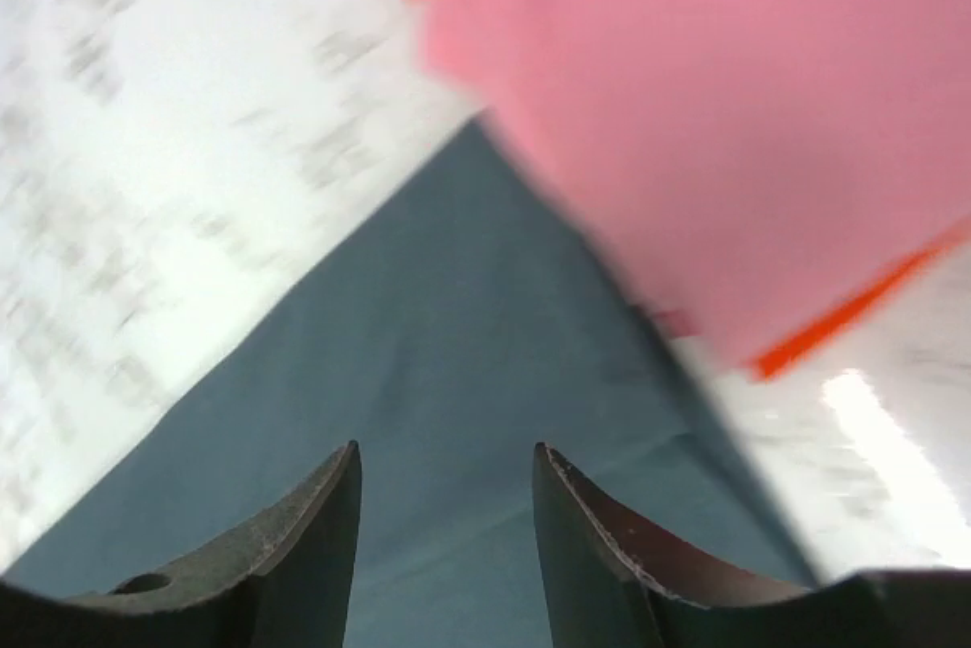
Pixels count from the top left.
The grey cloth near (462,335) lies roughly 11 centimetres from the fingertips.
